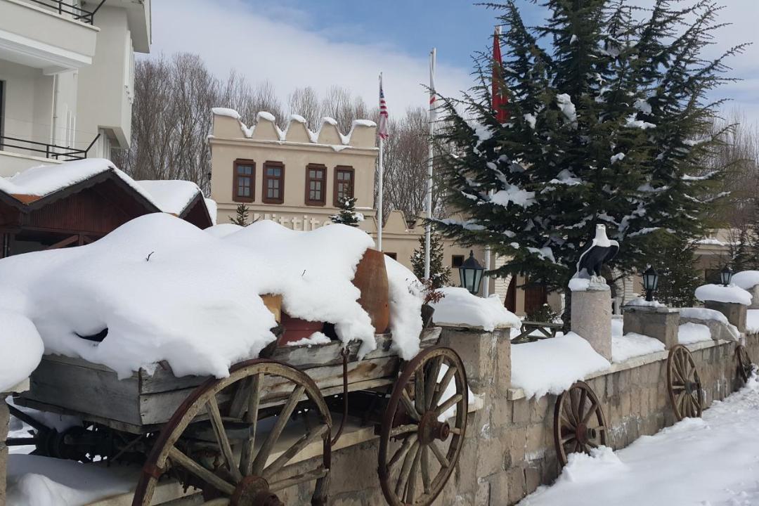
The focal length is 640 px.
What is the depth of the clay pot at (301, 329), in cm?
340.6
